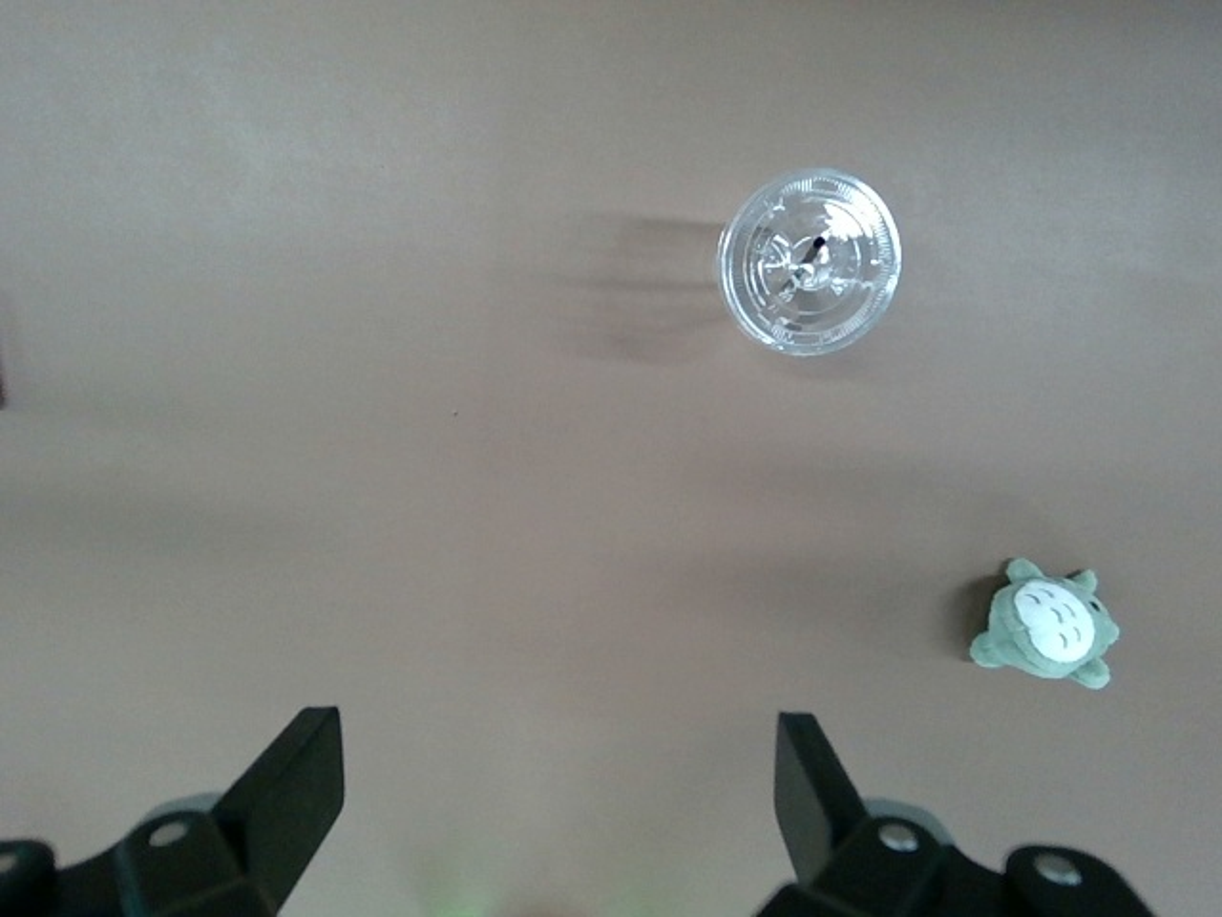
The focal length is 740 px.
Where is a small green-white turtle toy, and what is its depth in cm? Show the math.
Pixel: (1051, 629)
Edges: (991, 609), (1117, 634)
Apparent size = √((1117 − 991)² + (634 − 609)²) = 128 px
Actual size ≈ 10.2 cm
Depth = focal length × actual size ÷ apparent size = 740 × 10.2 ÷ 128 = 59.0 cm
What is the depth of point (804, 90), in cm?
51.2
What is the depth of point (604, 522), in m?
0.58
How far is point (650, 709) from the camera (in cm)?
62.2
